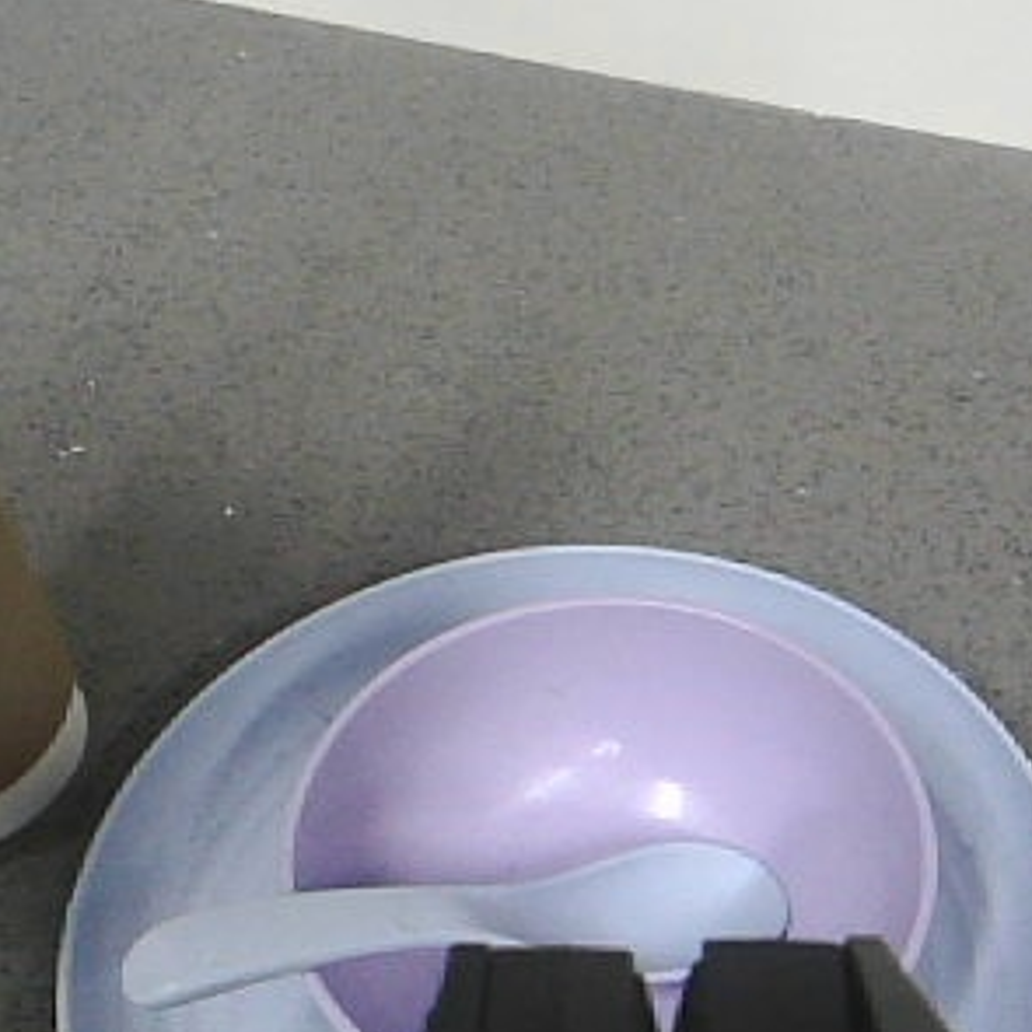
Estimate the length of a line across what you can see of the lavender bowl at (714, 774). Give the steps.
Real size ≈ 12.6 cm
Edge pixels: (333, 726), (927, 801)
Size in pixels = √((927 - 333)² + (801 - 726)²) = 599 px
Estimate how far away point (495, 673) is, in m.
0.396
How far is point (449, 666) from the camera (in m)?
0.389
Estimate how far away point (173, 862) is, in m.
0.397
